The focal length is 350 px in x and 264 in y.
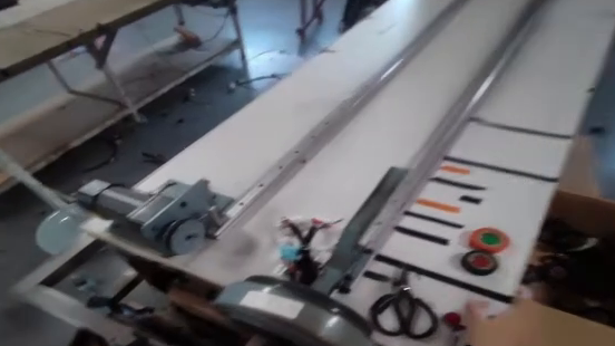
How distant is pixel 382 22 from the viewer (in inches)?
65.45

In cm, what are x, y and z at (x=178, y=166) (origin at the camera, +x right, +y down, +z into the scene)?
(-31.7, -1.3, 89.4)

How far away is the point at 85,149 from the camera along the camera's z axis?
240.2cm

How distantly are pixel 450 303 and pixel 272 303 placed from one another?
331 millimetres

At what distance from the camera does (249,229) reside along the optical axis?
68.3cm

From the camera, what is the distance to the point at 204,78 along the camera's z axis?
9.513ft

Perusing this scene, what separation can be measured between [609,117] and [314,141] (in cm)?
215.5

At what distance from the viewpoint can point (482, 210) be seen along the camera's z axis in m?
0.74

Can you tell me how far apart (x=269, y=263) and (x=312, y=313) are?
269 millimetres

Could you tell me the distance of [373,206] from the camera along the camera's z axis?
20.98 inches

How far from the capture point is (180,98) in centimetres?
273.9

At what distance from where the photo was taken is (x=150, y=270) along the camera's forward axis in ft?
2.49

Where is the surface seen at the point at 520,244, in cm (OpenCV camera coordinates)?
(39.8, 17.7, 66.1)

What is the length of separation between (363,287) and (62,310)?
1.853 feet

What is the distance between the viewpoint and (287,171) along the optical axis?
0.83 metres

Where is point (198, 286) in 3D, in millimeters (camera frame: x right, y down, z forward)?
(-242, 321, 711)
